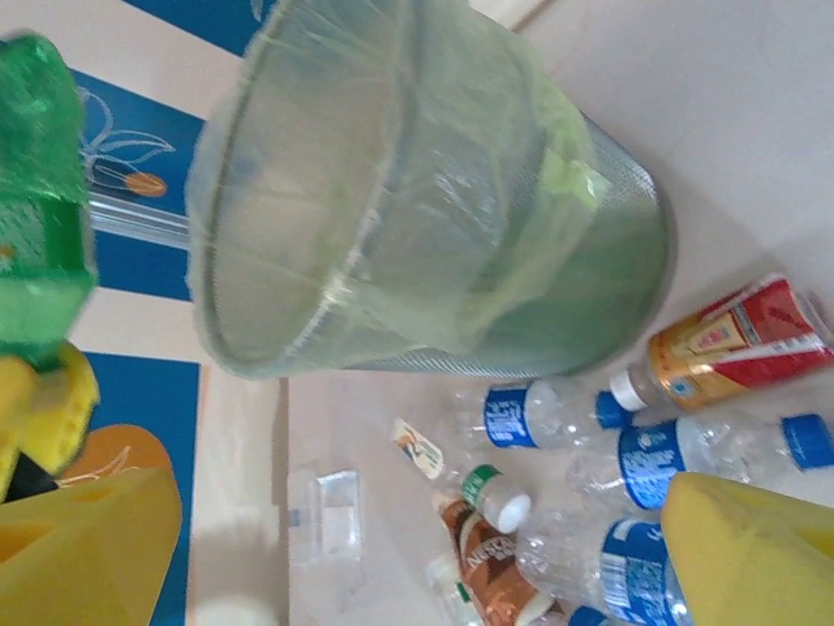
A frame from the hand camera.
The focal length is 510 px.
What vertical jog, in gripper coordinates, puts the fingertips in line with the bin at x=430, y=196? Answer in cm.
2 cm up
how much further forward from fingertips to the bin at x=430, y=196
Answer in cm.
14 cm
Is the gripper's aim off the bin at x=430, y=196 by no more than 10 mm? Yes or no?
no
